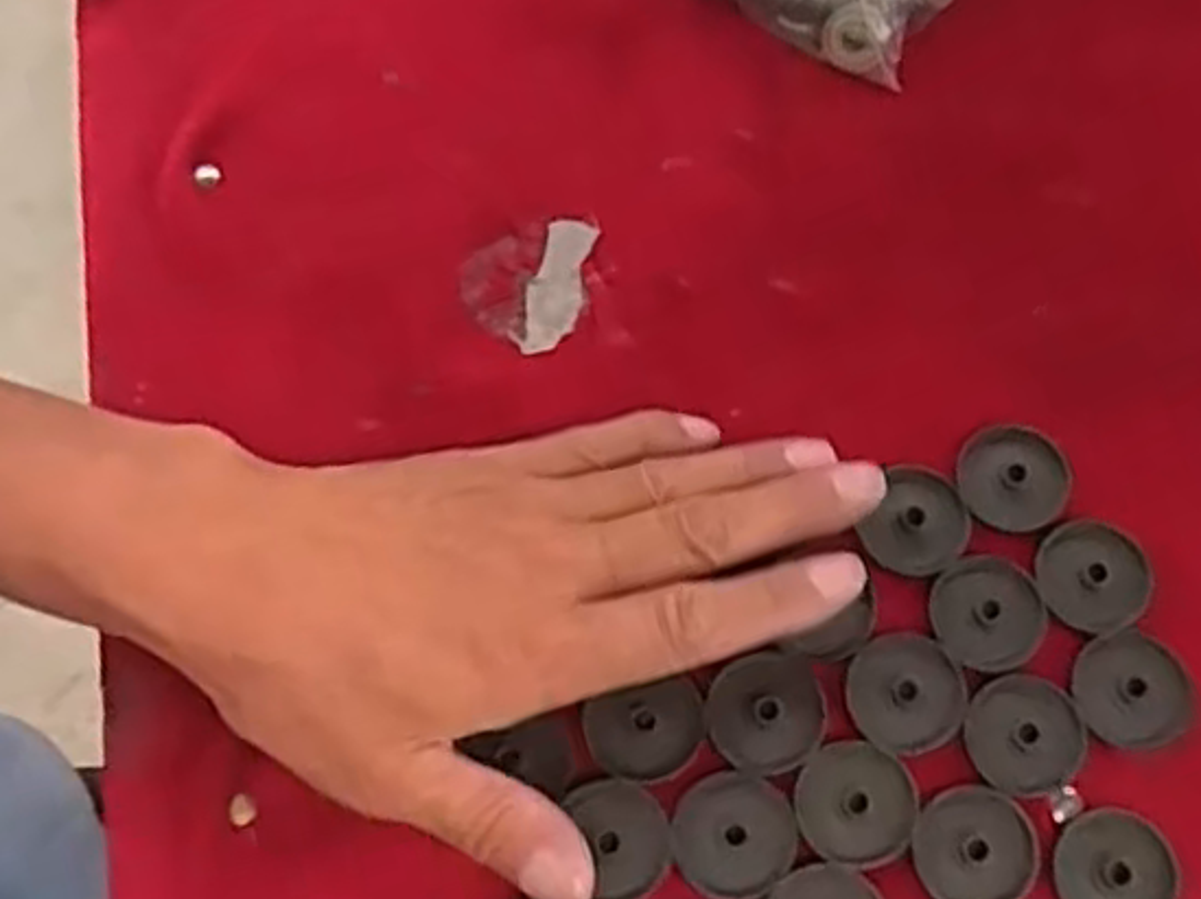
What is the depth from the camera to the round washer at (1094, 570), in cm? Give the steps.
Edge pixels: (1034, 577), (1153, 577)
True size across the line of sight ~ 3.4 cm
Apparent size = 1153 - 1034 = 119 px
Focal length ~ 1290 px
Distance = focal length * true size / apparent size = 1290 * 3.4 / 119 = 36.9 cm
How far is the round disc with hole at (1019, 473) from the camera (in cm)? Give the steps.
Edge pixels: (954, 478), (1071, 478)
True size across the line of sight ~ 3.5 cm
Apparent size = 1071 - 954 = 117 px
Distance = focal length * true size / apparent size = 1290 * 3.5 / 117 = 38.6 cm
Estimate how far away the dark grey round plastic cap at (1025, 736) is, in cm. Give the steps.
Edge pixels: (962, 736), (1087, 736)
True size across the line of sight ~ 3.5 cm
Apparent size = 1087 - 962 = 125 px
Distance = focal length * true size / apparent size = 1290 * 3.5 / 125 = 36.1 cm
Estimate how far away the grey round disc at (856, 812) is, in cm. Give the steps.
Edge pixels: (861, 740), (861, 869)
True size across the line of sight ~ 3.5 cm
Apparent size = 869 - 740 = 129 px
Distance = focal length * true size / apparent size = 1290 * 3.5 / 129 = 35.0 cm
